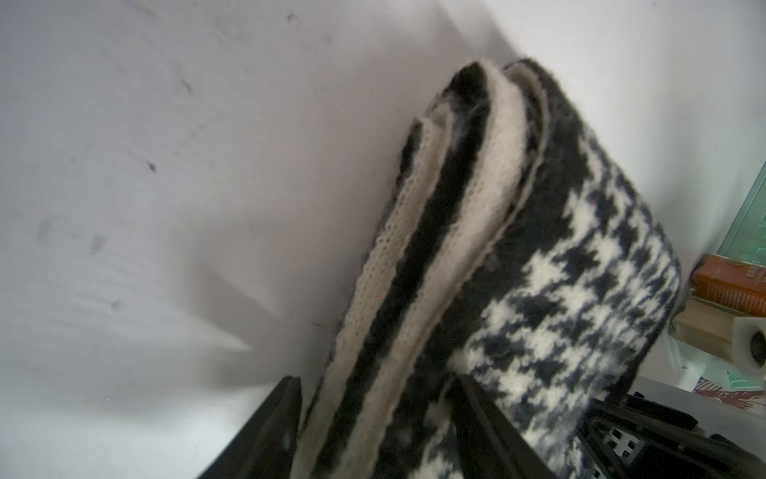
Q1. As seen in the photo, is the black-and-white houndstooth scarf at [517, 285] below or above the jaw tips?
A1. above

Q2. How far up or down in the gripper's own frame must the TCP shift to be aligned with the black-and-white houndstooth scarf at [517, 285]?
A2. up 1.4 inches

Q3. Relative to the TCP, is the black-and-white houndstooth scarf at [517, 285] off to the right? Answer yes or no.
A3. yes

